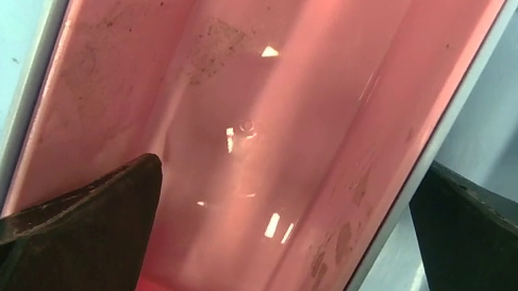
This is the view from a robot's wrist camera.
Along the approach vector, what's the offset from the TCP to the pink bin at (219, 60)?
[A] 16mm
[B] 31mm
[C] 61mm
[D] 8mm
B
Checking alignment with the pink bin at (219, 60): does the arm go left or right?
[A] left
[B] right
A
